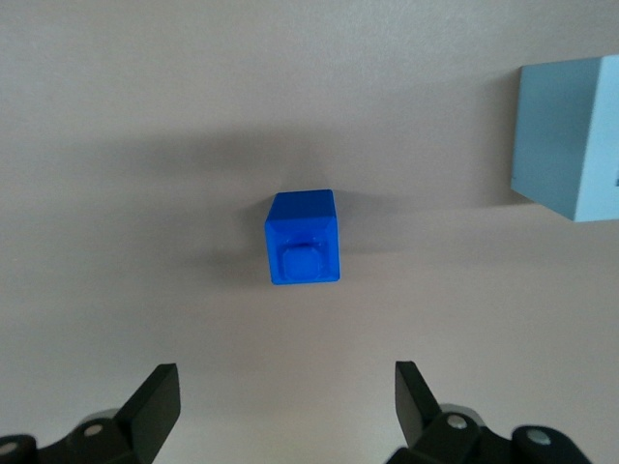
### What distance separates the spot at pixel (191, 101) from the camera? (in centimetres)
27.1 cm

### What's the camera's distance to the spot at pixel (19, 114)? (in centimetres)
27.5 cm

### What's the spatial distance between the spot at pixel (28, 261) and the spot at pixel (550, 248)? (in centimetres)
44.7 cm

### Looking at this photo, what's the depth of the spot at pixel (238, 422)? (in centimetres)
38.7 cm

